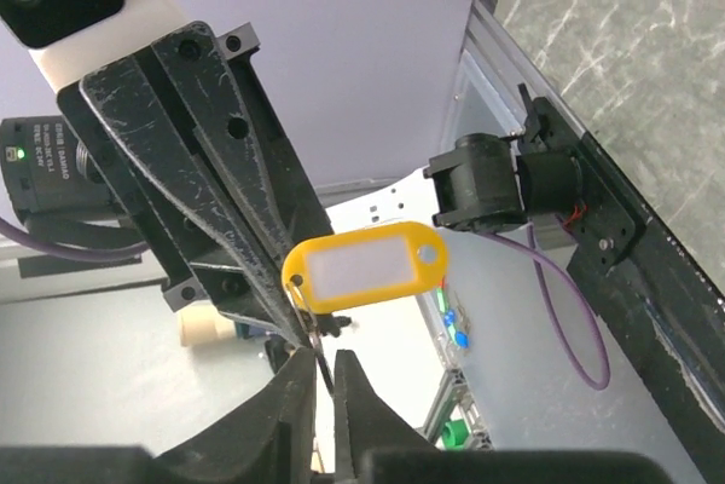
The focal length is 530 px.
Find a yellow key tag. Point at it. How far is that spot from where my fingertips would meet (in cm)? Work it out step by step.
Where the fingertips would meet: pixel (325, 354), depth ~ 14.9 cm
Yellow key tag: pixel (372, 265), depth ~ 14.9 cm
Ahead = object depth - fingertip depth = 14.9 - 14.9 = 0.0 cm
Right of the fingertips ~ 1.4 cm
Down from the fingertips ~ -2.5 cm
Distance = sqrt(ahead**2 + right**2 + down**2) = sqrt(0.0**2 + 1.4**2 + (-2.5)**2) = 2.9 cm
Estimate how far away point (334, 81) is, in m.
0.715
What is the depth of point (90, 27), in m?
0.189
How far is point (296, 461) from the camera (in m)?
0.097
